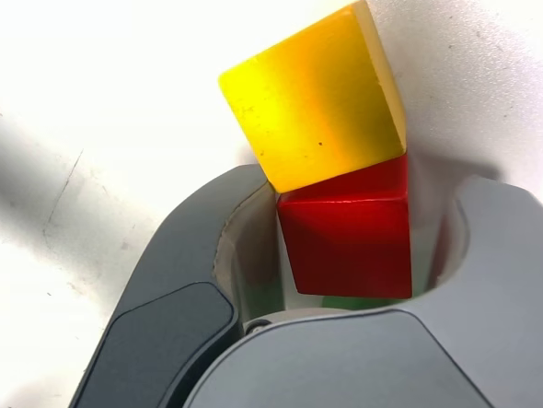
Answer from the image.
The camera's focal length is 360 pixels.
Of the red cube at [351, 246] and the point at [20, 223], the more remote from the camera is the point at [20, 223].
Of the point at [446, 69] and the yellow cube at [321, 108], the more remote from the camera is the point at [446, 69].
Of the point at [290, 180] and the point at [61, 87], the more remote from the camera is the point at [61, 87].
Of the point at [236, 52] and the point at [304, 175], the more remote from the camera is the point at [236, 52].
From the viewpoint of this photo, the point at [110, 238] is 21.2 centimeters away.
The yellow cube at [321, 108] lies at a distance from the point at [236, 52] of about 5.6 centimeters.
